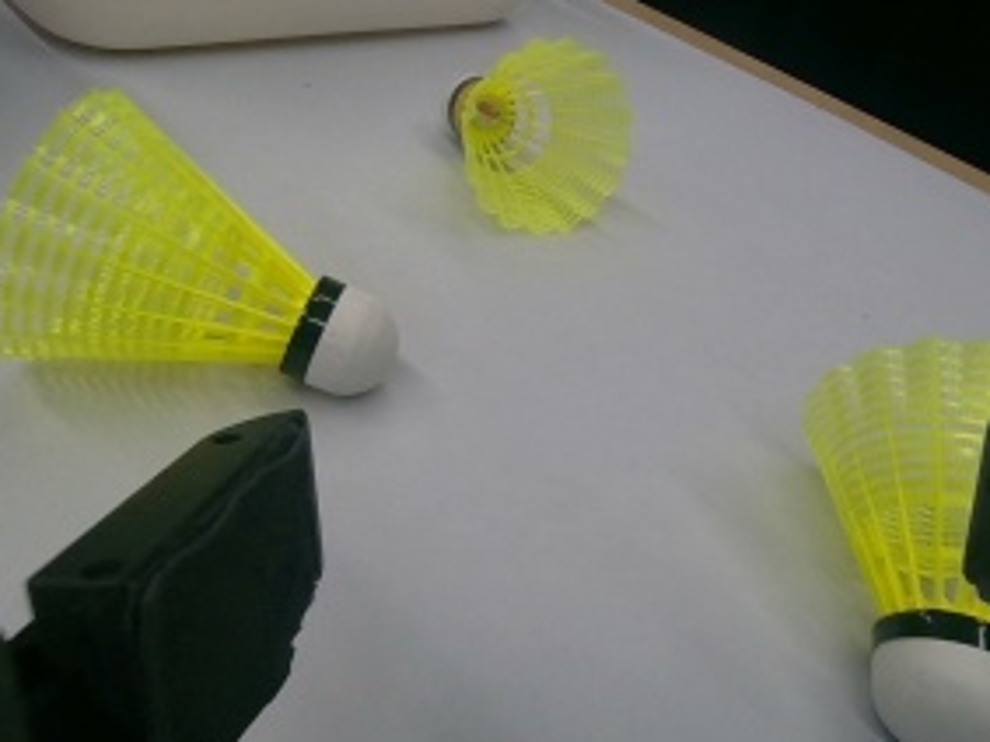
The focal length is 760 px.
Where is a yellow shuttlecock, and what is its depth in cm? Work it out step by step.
Pixel: (536, 117)
Opposite edges: (508, 58), (586, 214)
Size in the image = sqrt((586 - 508)**2 + (214 - 58)**2) = 174 px
Actual size ~ 6.1 cm
Distance = focal length * actual size / size in the image = 760 * 6.1 / 174 = 26.6 cm
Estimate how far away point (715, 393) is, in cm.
22.8
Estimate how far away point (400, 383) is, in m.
0.20
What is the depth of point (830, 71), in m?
1.52
